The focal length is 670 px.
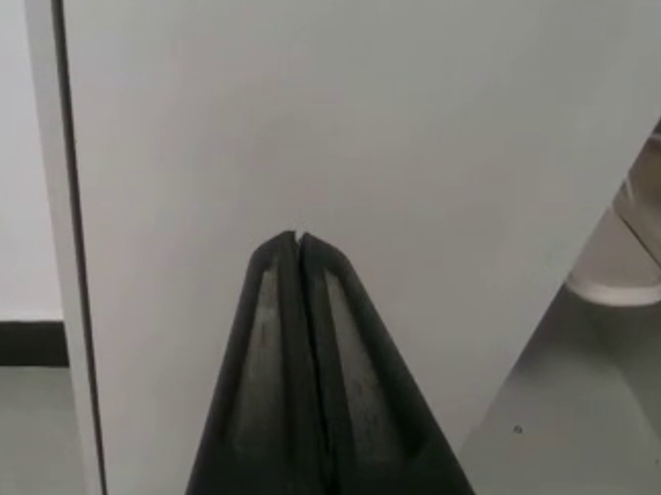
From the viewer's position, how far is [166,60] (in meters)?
0.235

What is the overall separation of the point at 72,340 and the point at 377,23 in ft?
0.668

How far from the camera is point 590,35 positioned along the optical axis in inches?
10.64

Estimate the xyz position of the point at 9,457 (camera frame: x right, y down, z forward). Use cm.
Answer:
(-33.3, 21.7, 64.5)

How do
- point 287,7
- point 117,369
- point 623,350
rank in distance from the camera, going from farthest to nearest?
1. point 623,350
2. point 117,369
3. point 287,7

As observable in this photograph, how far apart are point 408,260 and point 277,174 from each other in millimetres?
87

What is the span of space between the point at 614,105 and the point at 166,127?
0.184 meters

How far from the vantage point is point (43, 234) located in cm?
62.2

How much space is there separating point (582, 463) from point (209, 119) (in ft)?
1.714

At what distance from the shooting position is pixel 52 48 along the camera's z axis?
8.62 inches

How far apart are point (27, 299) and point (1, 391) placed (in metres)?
0.115

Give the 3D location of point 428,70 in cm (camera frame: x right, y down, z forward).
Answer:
(3.6, -6.7, 26.3)

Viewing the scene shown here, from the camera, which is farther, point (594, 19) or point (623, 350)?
point (623, 350)

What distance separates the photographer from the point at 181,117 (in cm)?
25.1

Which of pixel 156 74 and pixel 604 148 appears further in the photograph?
pixel 604 148

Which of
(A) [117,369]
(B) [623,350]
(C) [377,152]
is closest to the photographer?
(C) [377,152]

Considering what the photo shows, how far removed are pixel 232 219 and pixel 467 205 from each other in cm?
10.8

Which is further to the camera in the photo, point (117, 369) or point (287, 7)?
point (117, 369)

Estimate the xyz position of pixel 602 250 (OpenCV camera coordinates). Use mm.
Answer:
(179, 3, 472)

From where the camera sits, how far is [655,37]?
0.278 metres

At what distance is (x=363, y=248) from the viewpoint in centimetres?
31.9

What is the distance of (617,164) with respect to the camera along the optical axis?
318mm

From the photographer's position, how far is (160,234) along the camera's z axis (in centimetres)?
28.6
